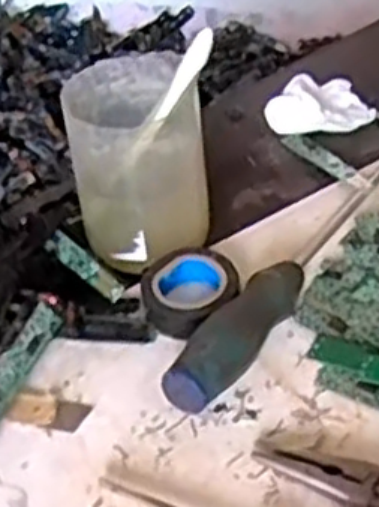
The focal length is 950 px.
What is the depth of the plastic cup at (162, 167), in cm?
54.2
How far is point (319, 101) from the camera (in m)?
0.64
